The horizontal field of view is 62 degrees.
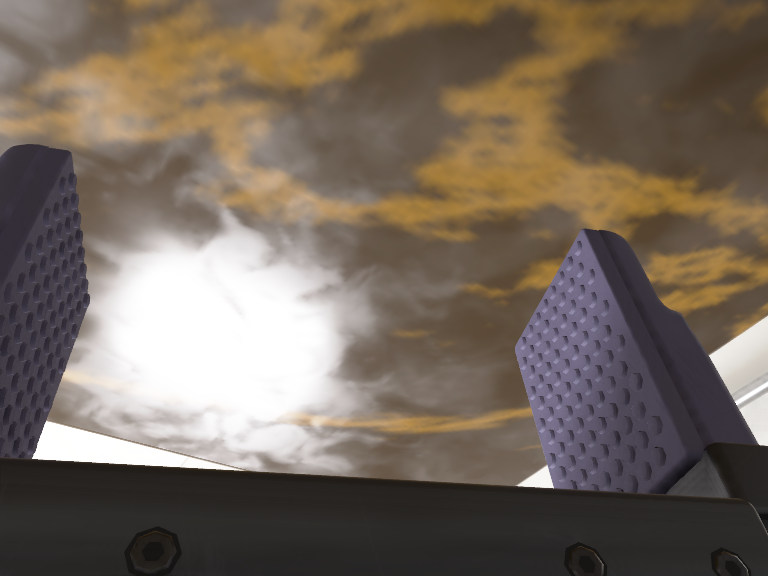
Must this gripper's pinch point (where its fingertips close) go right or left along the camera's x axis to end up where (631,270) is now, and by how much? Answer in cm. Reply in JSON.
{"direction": "right", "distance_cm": 5.7}

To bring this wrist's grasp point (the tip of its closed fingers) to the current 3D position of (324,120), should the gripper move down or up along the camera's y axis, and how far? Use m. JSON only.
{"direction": "up", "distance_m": 0.055}

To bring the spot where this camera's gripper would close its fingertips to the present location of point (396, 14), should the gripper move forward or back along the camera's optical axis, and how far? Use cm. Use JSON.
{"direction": "forward", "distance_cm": 7.3}

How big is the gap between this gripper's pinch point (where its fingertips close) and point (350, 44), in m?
0.11

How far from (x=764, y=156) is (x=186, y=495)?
0.26 metres

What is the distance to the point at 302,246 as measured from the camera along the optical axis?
0.878 ft

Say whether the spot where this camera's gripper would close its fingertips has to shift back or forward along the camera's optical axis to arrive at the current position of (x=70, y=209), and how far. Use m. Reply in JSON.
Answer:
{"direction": "back", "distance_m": 0.022}

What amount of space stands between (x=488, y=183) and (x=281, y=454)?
0.704 feet

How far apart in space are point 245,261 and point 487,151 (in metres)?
0.11

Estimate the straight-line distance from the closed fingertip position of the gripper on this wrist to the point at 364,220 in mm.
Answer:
132

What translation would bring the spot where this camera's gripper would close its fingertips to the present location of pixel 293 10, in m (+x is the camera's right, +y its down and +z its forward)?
(-0.018, -0.082, 0.069)

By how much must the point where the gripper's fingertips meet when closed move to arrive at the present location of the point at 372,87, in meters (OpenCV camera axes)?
(0.007, -0.064, 0.089)

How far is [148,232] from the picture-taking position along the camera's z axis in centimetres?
25.7

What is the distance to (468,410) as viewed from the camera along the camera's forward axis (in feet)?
1.18

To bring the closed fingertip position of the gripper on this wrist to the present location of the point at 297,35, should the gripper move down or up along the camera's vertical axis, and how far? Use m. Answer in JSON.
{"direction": "up", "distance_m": 0.077}

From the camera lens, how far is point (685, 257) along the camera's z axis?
0.29m

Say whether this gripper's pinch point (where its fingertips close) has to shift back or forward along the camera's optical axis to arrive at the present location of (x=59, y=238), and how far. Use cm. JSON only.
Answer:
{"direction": "back", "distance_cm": 2.5}

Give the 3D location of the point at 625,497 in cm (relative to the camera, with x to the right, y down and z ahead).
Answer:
(2.8, 2.4, 7.4)

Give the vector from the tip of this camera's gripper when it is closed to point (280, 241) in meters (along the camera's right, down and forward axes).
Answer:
(-0.032, -0.015, 0.134)

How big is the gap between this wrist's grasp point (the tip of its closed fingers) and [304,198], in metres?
0.12
